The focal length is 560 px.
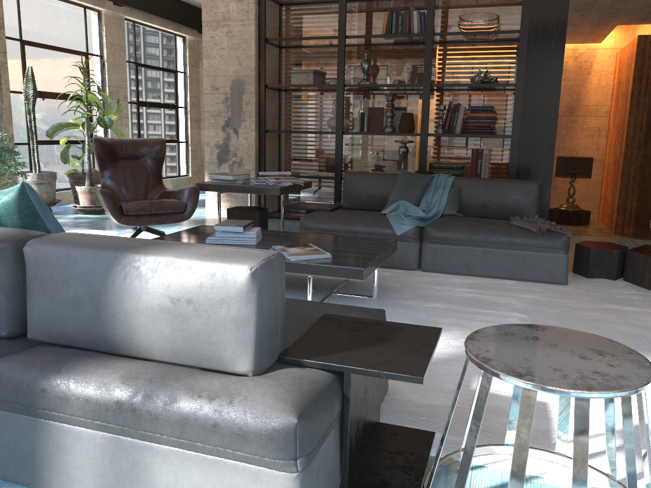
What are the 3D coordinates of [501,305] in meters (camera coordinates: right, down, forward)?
(1.08, 0.38, 3.45)

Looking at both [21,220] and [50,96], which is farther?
[50,96]

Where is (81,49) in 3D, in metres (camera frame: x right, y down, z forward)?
(-3.41, -2.72, 7.86)

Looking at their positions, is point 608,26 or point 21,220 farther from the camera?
point 608,26

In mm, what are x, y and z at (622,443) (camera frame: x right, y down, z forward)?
(1008, 677, 1916)

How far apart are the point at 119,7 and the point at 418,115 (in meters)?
4.92

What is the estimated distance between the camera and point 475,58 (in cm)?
629

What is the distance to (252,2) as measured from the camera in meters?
6.26

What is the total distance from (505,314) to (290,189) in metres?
2.30

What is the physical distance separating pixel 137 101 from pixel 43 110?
198 cm

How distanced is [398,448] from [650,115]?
8.34m

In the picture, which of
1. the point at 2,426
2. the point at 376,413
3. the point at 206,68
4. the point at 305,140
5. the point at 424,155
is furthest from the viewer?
the point at 305,140

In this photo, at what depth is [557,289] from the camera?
3.85 meters

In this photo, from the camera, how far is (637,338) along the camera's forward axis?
2.92 m

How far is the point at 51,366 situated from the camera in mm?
1564

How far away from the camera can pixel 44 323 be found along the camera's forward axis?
66.2 inches

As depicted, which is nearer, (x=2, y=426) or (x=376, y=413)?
(x=2, y=426)

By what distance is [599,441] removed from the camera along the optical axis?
6.33 ft

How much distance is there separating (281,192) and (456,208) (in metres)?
1.44

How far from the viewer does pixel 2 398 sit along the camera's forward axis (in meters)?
1.58

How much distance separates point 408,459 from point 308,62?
19.4 feet

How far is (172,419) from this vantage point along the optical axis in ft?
4.62

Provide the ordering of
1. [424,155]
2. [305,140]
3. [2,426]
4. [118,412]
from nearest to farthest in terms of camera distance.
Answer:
1. [118,412]
2. [2,426]
3. [424,155]
4. [305,140]
